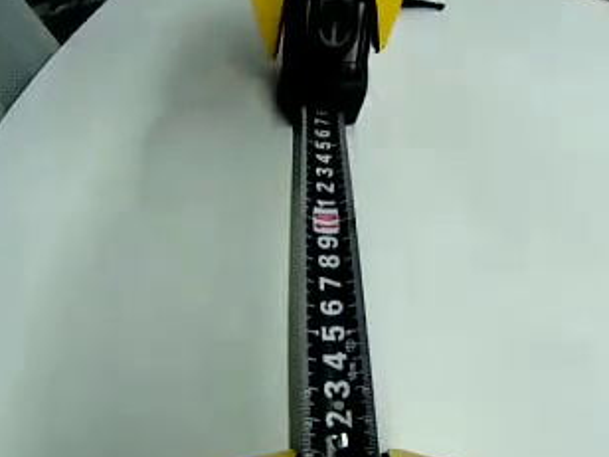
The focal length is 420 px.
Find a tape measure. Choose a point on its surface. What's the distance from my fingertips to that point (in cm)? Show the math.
Where the fingertips would meet: at (358, 447), depth: about 12.5 cm
Tape measure: at (337, 440), depth: about 11.6 cm
Forward = object depth - fingertip depth = 11.6 - 12.5 = -0.9 cm
Right of the fingertips: about -0.7 cm
Down from the fingertips: about -0.7 cm
Straight-line distance = sqrt(forward^2 + right^2 + down^2) = sqrt((-0.9)^2 + (-0.7)^2 + (-0.7)^2) = 1.3 cm
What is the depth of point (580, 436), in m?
0.134
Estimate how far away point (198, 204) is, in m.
0.191
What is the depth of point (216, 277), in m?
0.168
